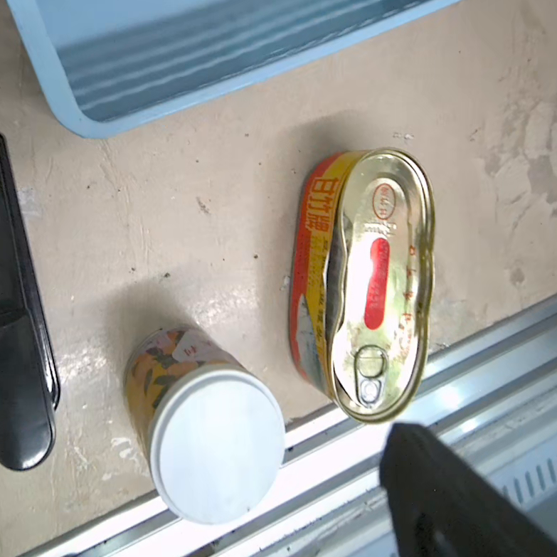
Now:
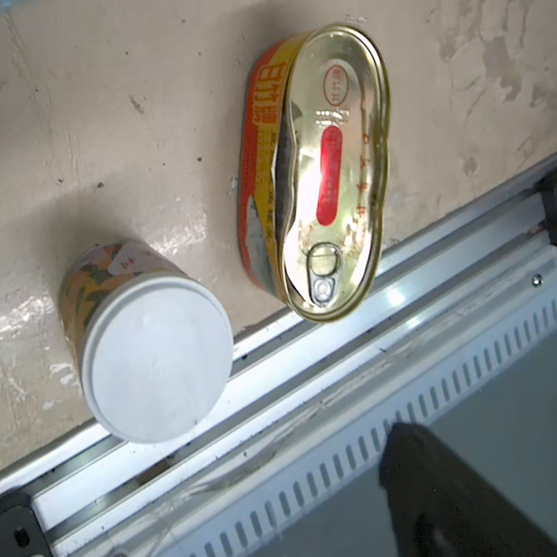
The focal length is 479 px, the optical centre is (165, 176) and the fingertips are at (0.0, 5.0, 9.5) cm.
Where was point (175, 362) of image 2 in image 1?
[232, 448]
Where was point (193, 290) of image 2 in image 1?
[251, 384]
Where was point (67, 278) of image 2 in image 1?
[133, 358]
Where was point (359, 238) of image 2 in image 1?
[405, 343]
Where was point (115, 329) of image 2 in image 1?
[182, 414]
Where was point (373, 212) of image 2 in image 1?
[418, 320]
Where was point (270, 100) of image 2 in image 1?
[323, 211]
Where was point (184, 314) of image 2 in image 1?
[243, 405]
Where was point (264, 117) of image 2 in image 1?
[317, 225]
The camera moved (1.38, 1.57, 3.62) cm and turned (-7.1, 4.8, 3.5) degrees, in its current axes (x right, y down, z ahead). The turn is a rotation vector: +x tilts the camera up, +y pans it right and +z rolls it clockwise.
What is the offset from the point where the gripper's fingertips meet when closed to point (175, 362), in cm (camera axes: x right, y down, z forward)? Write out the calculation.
In image 1: (232, 448)
Lens distortion: small
Without the rotation = (232, 448) rotated by (7.1, -4.8, -3.5) degrees = (202, 369)
Shift in x = 202 − 175 = 27 px
Pixels from centre = 202 − 165 = 37 px
Depth = (focal length × move right − pixels from centre × move ahead) ÷ shift = (479 × 1.38 − 37 × 3.62) ÷ 27 = (661.02 − 133.94) ÷ 27 = 527.08 ÷ 27 = 19.5 cm
Right of the camera ≈ 0.4 cm
Down from the camera ≈ 7.1 cm
From the fingertips = (right, down, depth) − fingertips = (0.4, 7.1, 19.5) − (0.0, 5.0, 9.5) = (0.4, 2.1, 10.0) cm
Between the fingers? no
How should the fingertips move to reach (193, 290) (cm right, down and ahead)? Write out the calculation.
In image 1: (251, 384)
Lens distortion: small
Without the rotation = (251, 384) rotated by (7.1, -4.8, -3.5) degrees = (217, 311)
Shift in x = 217 − 193 = 24 px
Pixels from centre = 217 − 165 = 52 px
Depth = (focal length × move right − pixels from centre × move ahead) ÷ shift = (479 × 1.38 − 52 × 3.62) ÷ 24 = (661.02 − 188.24) ÷ 24 = 472.78 ÷ 24 = 19.7 cm
Right of the camera ≈ 1.2 cm
Down from the camera ≈ 4.4 cm
From the fingertips = (right, down, depth) − fingertips = (1.2, 4.4, 19.7) − (0.0, 5.0, 9.5) = (1.2, -0.6, 10.2) cm
Between the fingers? no
